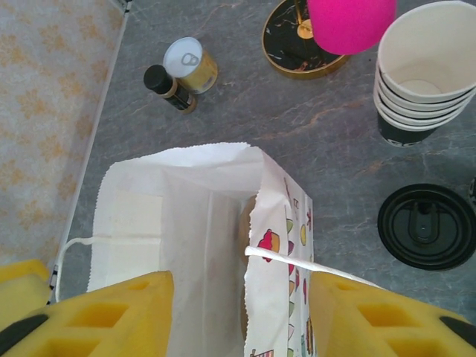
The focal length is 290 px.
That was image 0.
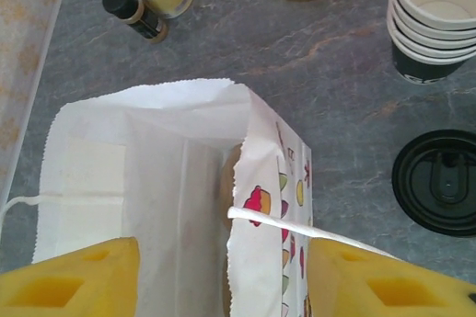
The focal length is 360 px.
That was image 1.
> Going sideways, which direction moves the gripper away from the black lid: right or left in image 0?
left
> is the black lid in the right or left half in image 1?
right
